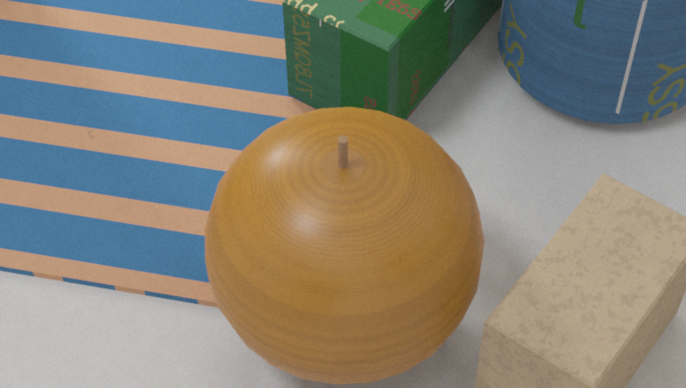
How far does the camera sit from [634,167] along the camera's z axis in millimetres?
410

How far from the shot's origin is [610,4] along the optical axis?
0.37m

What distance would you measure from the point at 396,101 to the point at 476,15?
52mm

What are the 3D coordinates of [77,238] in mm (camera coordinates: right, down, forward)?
(-83, 14, 391)

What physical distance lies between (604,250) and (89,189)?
166mm

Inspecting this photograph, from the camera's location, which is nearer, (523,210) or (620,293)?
(620,293)

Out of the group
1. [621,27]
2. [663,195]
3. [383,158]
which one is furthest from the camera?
[663,195]

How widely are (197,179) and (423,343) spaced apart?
0.11 metres

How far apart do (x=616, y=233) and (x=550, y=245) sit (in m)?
0.02

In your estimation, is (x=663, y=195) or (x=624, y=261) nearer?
(x=624, y=261)

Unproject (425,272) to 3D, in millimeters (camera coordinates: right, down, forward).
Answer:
(21, 19, 314)

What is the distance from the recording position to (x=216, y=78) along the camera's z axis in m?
0.43

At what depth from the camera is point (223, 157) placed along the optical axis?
1.346 ft

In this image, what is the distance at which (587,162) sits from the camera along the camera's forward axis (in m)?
0.41

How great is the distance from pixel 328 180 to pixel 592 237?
3.01 inches

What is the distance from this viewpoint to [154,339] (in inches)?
14.65

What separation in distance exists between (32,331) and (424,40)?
0.493 feet

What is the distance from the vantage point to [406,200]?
315 mm

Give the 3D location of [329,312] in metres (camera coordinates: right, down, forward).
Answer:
(-0.003, 0.029, 0.311)

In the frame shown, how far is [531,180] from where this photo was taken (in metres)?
0.41

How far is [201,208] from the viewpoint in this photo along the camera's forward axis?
1.305 feet

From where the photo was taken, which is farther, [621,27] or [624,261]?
[621,27]

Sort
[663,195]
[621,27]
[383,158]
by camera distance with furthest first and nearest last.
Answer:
[663,195] > [621,27] > [383,158]
